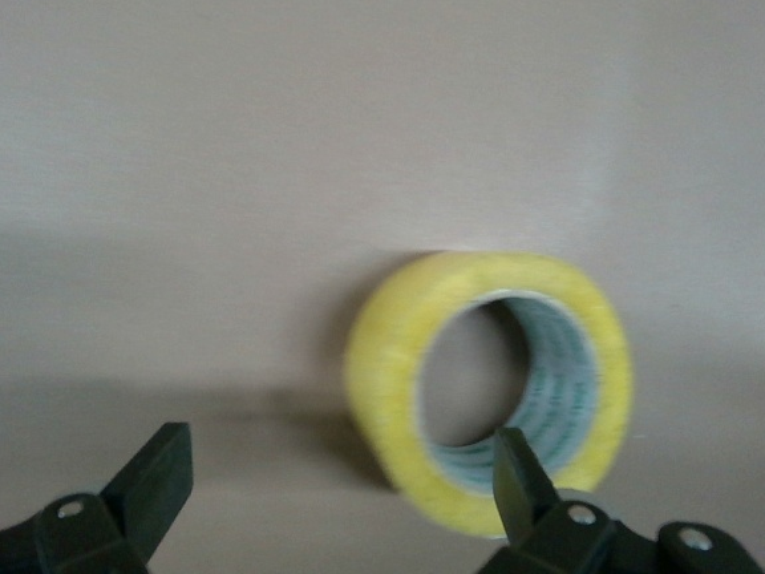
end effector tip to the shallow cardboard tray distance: Not in frame
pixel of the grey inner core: x=561, y=395
